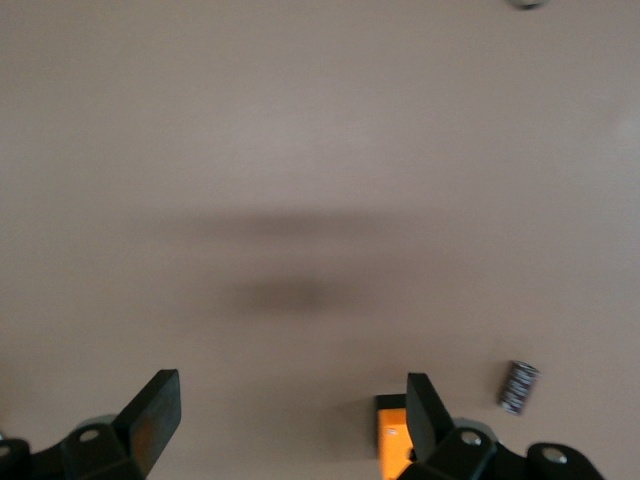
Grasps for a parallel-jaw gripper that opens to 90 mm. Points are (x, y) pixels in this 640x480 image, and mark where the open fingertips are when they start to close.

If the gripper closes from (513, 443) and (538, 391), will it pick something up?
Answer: No

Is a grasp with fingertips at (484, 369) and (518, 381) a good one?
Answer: No

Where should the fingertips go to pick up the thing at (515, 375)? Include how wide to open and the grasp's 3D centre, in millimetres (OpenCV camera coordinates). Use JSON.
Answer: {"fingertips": [[499, 409], [530, 359]], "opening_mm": 79, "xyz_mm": [250, 186, 499]}

